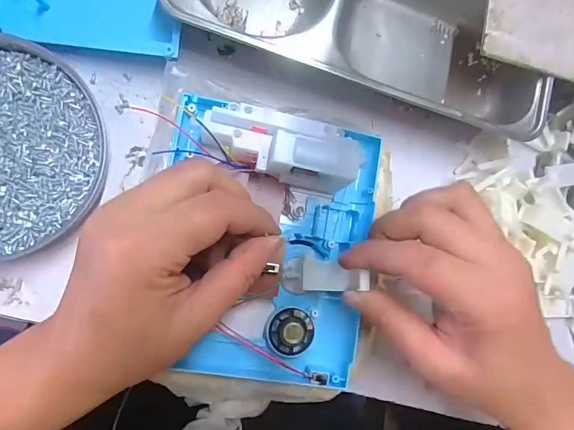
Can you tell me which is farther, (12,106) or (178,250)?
(12,106)

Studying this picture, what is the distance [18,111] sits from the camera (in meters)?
0.246

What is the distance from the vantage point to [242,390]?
23.6 cm

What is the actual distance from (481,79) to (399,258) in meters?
0.212

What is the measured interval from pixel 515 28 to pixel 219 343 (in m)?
0.298

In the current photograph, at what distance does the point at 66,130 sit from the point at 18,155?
0.111 ft

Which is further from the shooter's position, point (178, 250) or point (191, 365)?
point (191, 365)

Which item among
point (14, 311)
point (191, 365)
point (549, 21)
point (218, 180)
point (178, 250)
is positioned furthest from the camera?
point (549, 21)

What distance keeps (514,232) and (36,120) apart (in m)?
0.346

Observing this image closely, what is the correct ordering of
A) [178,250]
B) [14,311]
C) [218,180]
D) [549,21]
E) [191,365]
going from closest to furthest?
1. [178,250]
2. [218,180]
3. [191,365]
4. [14,311]
5. [549,21]

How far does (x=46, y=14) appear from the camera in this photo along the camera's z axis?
0.834 ft

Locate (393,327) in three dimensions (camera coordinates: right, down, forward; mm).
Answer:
(56, 59, 203)

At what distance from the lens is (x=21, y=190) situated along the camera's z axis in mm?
244

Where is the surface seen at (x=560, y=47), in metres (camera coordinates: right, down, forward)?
(0.202, -0.124, 0.286)

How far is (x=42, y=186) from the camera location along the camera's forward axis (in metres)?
0.244

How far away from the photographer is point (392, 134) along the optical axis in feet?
0.992

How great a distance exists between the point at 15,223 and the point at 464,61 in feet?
1.141

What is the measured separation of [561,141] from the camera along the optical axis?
31.7 centimetres

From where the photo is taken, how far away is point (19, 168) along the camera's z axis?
246 millimetres

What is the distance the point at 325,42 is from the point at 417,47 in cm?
9.2

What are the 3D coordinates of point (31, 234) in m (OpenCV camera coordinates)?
(-0.158, 0.012, 0.239)

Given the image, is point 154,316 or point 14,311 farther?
point 14,311

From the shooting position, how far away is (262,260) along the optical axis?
0.198 m
